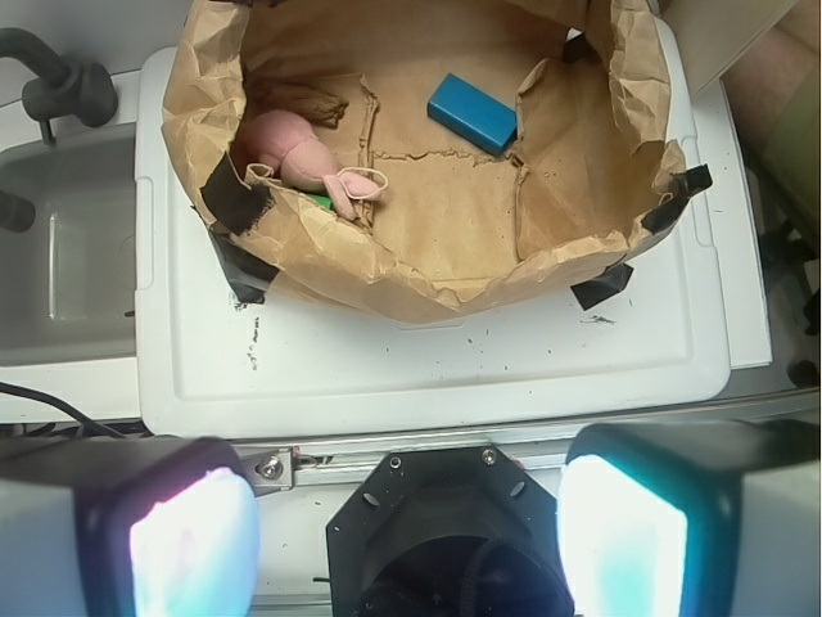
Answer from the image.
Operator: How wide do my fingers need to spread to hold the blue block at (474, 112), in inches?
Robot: 1.3in
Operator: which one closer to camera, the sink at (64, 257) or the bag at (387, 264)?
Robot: The bag
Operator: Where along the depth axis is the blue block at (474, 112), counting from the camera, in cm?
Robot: 28.6cm
